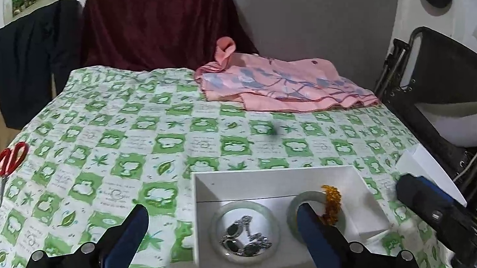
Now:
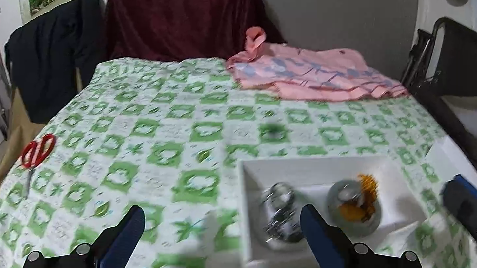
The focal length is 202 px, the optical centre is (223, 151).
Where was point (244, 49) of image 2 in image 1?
[214, 59]
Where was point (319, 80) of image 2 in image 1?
[286, 91]
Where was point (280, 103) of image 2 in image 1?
[244, 115]
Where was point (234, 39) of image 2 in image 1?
[205, 49]
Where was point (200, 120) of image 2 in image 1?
[164, 131]
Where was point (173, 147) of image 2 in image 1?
[136, 159]
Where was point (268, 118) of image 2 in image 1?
[231, 129]
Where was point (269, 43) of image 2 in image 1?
[240, 53]
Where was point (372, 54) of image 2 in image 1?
[345, 64]
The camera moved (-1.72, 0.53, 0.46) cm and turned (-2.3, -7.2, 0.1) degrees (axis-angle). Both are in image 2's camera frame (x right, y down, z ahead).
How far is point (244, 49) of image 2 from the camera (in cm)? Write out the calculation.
Match in image 1: (214, 59)
Lens distortion: too large to triangulate
Estimated depth: about 47.6 cm
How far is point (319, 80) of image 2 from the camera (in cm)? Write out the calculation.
Match in image 1: (286, 91)
Lens distortion: too large to triangulate
Estimated depth: about 38.8 cm
